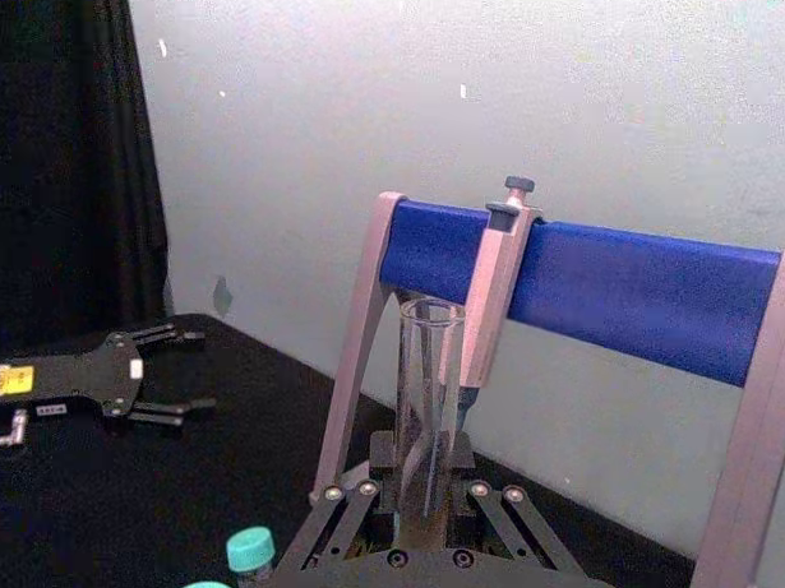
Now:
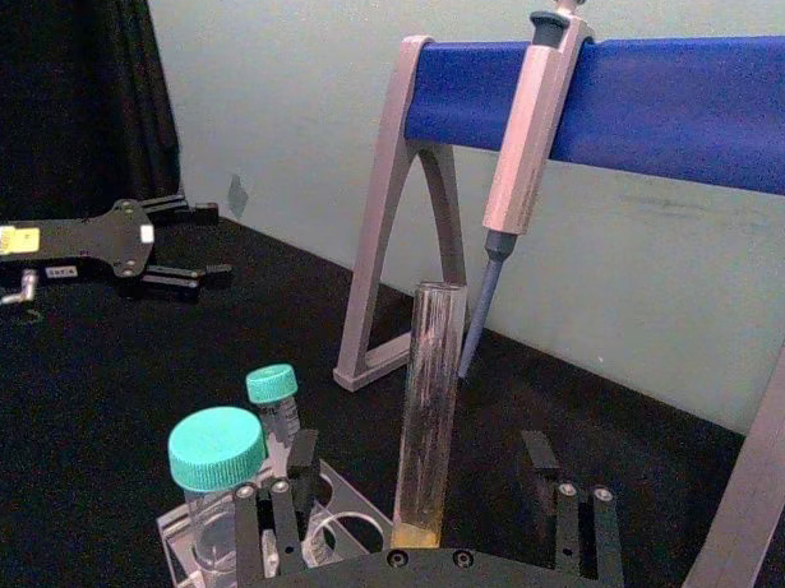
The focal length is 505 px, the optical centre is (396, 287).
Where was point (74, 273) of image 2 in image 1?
[63, 410]
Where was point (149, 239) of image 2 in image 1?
[139, 374]
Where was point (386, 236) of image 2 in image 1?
[362, 369]
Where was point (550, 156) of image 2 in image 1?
[508, 316]
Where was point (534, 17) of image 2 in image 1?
[489, 207]
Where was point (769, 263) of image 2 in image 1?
[710, 403]
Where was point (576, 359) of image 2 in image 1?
[544, 479]
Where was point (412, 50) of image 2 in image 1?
[388, 205]
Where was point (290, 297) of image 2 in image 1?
[270, 408]
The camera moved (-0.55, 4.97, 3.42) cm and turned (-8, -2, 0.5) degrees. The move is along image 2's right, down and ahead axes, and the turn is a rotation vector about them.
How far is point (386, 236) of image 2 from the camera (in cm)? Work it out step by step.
Match in image 1: (362, 369)
Lens distortion: small
Without the rotation = (362, 369) rotated by (8, 2, -0.5) degrees = (380, 298)
Parallax in y = 298 - 236 = 62 px
Pixels from centre = 298 - 287 = 11 px
Depth = (focal length * move down - pixels from centre * move ahead) / parallax = (505 * 4.97 - 11 * 3.42) / 62 = (2509.85 - 37.62) / 62 = 2472.23 / 62 = 39.9 cm
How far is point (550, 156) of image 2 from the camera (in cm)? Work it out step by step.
Match in image 1: (508, 316)
Lens distortion: small
Without the rotation = (508, 316) rotated by (8, 2, -0.5) degrees = (527, 244)
Parallax in y = 244 - 156 = 88 px
Pixels from centre = 244 - 287 = -43 px
Depth = (focal length * move down - pixels from centre * move ahead) / parallax = (505 * 4.97 - (-43) * 3.42) / 88 = (2509.85 - (-147.06)) / 88 = 2656.91 / 88 = 30.2 cm
